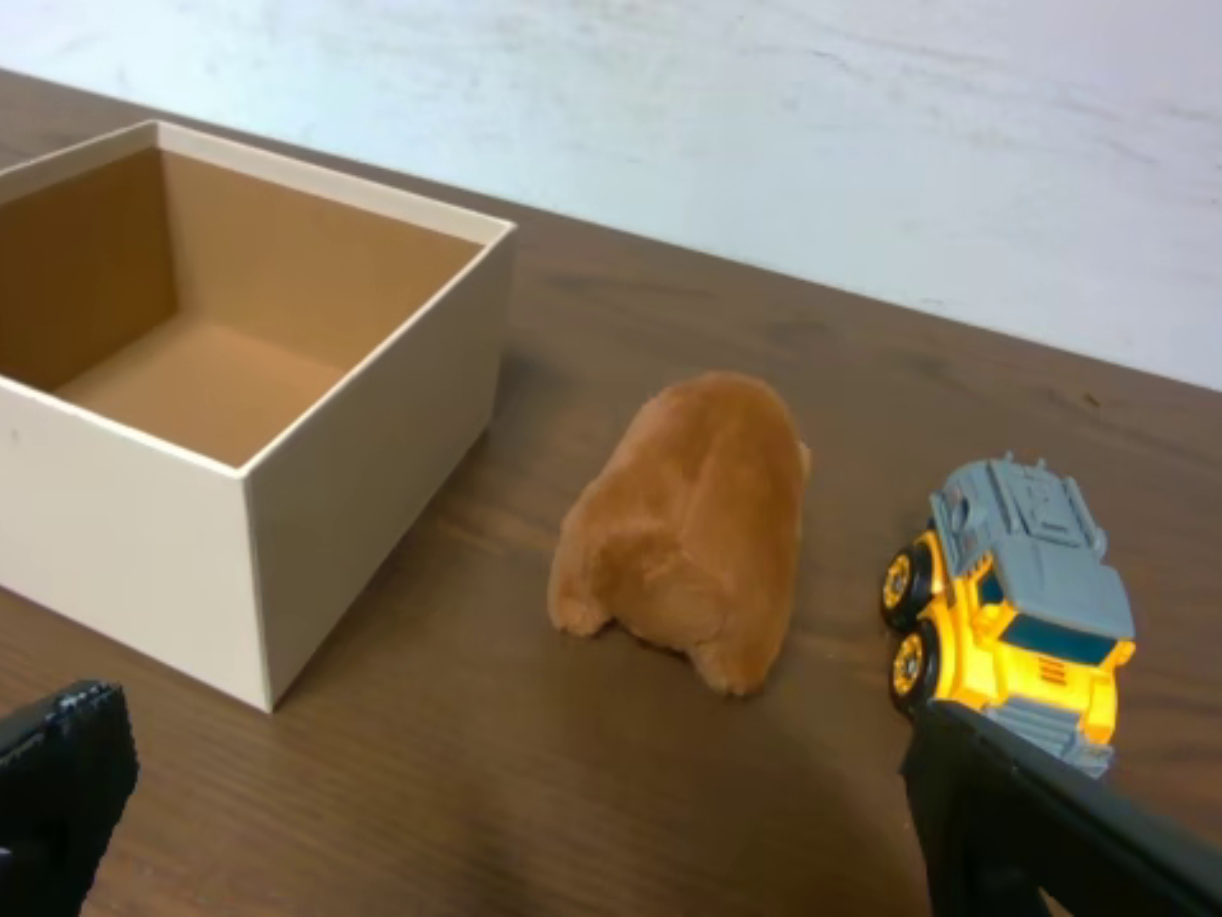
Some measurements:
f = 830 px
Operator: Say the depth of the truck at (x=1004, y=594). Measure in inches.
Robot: Approx. 10.0 inches
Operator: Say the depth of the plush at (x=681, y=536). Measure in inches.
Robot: Approx. 10.1 inches
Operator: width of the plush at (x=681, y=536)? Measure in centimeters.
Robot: Approx. 7.2 centimeters
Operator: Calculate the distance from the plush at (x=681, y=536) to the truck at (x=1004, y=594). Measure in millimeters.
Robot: Approx. 102 millimeters
